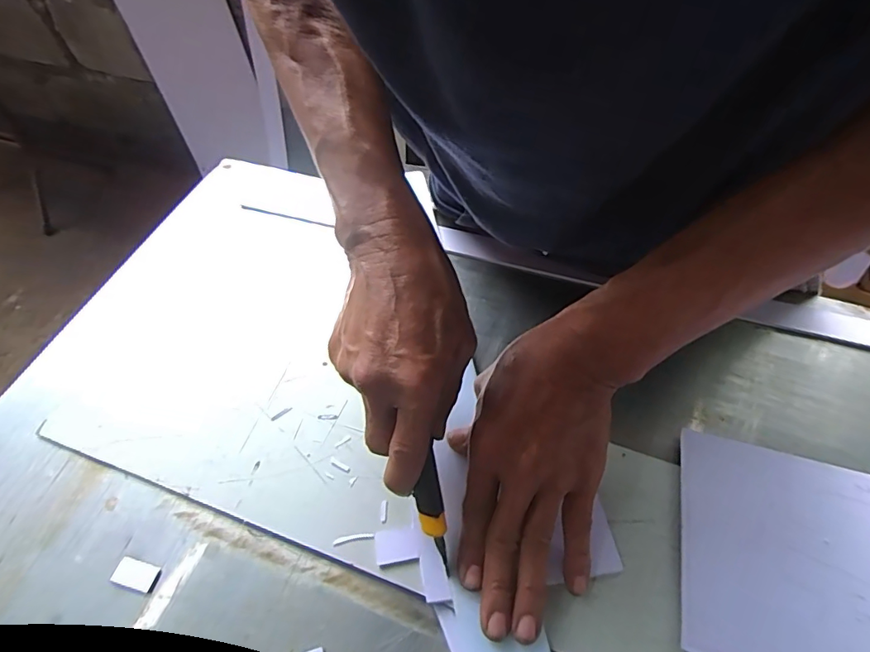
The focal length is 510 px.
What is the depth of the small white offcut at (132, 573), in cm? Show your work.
Edge pixels: (115, 568), (156, 582)
Actual span ~ 2.8 cm
Span in the image = sqrt((156 - 115)**2 + (582 - 568)**2) = 43 px
Depth = focal length * actual span / span in the image = 510 * 2.8 / 43 = 33.2 cm
